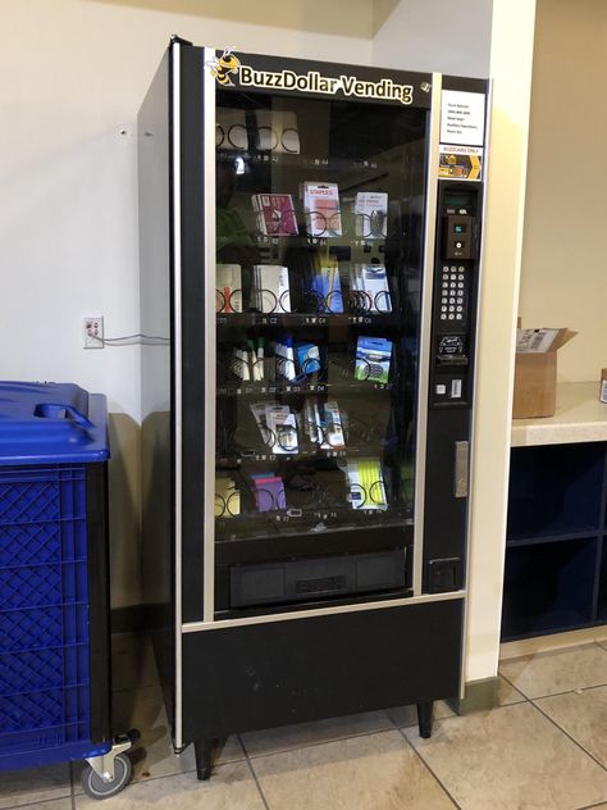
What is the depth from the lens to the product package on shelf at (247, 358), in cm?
212.7
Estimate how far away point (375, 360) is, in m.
2.211
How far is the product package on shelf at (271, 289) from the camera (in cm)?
211.1
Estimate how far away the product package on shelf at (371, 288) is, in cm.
220.3
